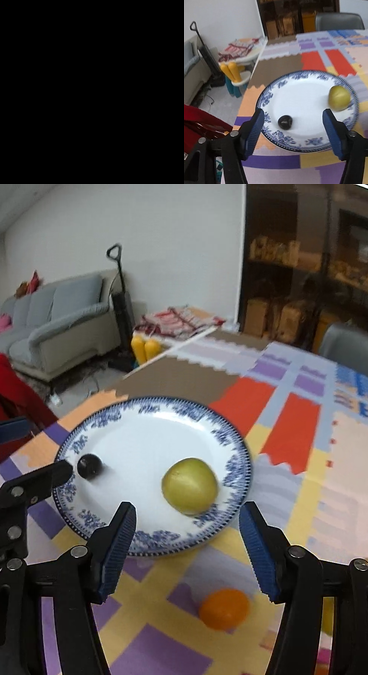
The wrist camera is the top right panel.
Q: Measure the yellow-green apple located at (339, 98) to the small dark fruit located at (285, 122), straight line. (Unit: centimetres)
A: Around 10.4 cm
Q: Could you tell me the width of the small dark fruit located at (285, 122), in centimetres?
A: Around 2.6 cm
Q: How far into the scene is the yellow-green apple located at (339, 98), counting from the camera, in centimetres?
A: Around 19.5 cm
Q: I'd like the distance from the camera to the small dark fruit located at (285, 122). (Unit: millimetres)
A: Around 197 mm
